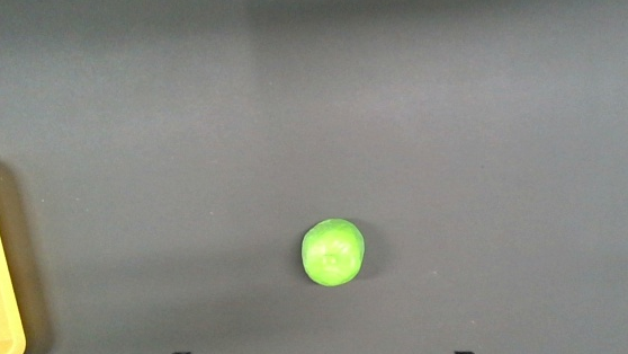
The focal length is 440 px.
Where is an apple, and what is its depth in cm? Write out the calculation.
Position in the image: (333, 253)
Edges: (333, 219), (333, 285)
Size in pixels = 285 - 219 = 66 px
Actual size ~ 7.6 cm
Depth = focal length * actual size / size in pixels = 440 * 7.6 / 66 = 50.7 cm
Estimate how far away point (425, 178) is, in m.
0.536
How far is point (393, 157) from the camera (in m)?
0.530
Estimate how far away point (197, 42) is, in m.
0.501
